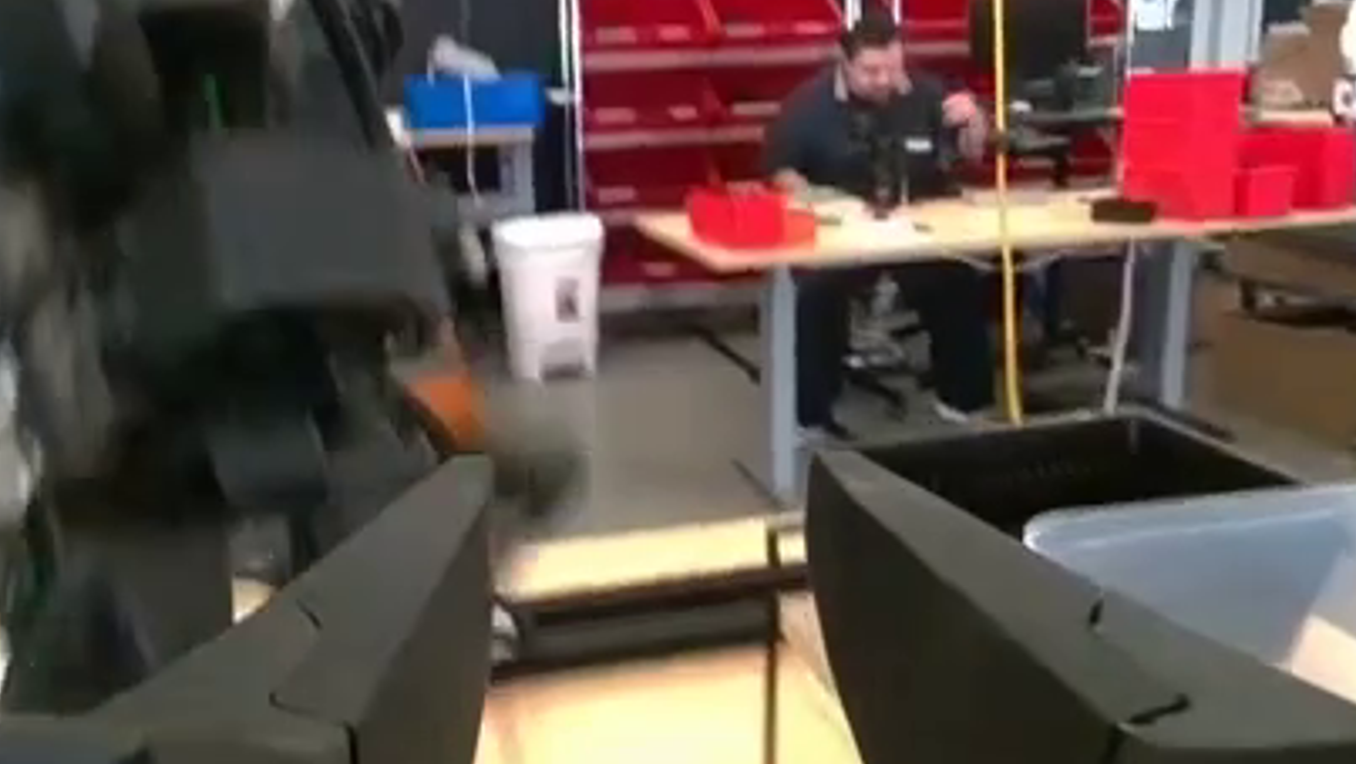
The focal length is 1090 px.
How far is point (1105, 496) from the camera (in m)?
0.464
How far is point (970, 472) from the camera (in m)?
0.449
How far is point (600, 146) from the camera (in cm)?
419.5
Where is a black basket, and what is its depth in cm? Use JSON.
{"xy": [1021, 472], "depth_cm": 45.7}
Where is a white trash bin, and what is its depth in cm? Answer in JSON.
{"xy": [550, 247], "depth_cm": 381.1}
